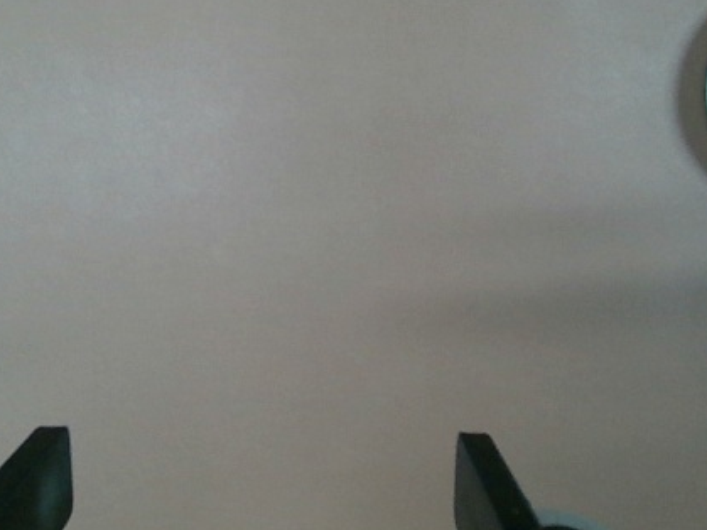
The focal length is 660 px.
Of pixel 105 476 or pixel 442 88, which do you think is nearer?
pixel 442 88

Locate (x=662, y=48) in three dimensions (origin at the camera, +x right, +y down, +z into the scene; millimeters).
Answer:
(272, -192, 581)

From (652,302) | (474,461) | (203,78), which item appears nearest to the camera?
(474,461)

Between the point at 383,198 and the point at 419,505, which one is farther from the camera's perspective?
the point at 419,505

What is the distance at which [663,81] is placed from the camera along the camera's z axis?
58.5 centimetres

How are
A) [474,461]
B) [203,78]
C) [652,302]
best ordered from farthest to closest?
[652,302]
[203,78]
[474,461]

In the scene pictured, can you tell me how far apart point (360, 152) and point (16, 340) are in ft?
1.208

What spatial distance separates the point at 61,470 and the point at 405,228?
47.2 cm

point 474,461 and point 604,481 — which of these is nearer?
point 474,461

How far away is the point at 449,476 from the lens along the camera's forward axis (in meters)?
0.628

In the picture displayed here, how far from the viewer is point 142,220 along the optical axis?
58.9 cm

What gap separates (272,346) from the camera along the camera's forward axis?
608 millimetres

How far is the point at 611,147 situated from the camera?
0.592 meters

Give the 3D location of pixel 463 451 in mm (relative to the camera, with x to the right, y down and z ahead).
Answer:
(24, 41, 149)

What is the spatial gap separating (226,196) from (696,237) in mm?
423

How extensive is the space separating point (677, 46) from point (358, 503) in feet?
1.652

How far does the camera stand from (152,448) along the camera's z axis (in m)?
0.618

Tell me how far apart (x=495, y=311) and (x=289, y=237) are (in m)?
0.199

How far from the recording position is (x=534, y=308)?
1.998 ft

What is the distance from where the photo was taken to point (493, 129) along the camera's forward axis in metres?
0.587

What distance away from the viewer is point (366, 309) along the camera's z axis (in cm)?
60.5

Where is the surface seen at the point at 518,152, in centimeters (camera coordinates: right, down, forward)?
(14.7, -10.1, 59.0)

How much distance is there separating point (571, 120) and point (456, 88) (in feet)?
0.347
